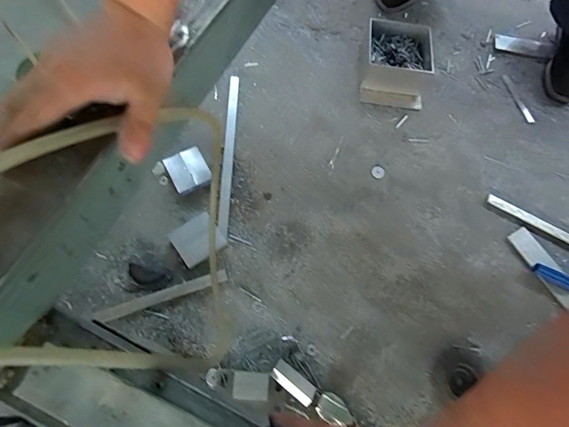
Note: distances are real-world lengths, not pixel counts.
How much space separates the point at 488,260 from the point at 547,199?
219 millimetres

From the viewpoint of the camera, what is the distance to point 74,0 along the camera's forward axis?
3.034ft

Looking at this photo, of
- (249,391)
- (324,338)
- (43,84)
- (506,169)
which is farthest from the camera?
(506,169)

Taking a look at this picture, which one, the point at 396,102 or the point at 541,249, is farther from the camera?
the point at 396,102

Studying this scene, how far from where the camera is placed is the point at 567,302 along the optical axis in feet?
2.285

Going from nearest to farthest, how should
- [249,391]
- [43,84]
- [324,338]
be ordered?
[43,84]
[249,391]
[324,338]

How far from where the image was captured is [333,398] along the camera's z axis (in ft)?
2.049

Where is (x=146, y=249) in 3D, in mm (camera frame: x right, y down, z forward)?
(-277, 71, 692)

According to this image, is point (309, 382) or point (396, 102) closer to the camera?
point (309, 382)

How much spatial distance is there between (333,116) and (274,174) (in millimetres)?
209

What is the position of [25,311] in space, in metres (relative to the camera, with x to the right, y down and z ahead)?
(-0.204, 0.077, 0.269)

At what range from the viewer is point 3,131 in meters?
0.251

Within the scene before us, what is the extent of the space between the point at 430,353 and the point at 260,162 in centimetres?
51.4

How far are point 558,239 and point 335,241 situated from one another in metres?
0.472

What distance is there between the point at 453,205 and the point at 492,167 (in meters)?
0.144

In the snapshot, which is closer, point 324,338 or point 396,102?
point 324,338

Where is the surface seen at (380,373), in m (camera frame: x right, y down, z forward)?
(0.176, 0.294, 0.644)

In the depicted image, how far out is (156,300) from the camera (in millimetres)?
657

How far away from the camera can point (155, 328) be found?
64.1 centimetres

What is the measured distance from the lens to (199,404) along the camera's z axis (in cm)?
28.8

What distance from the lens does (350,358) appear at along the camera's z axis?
0.652m

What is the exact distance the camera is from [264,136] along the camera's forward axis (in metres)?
0.810

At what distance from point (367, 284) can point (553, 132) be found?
2.050ft
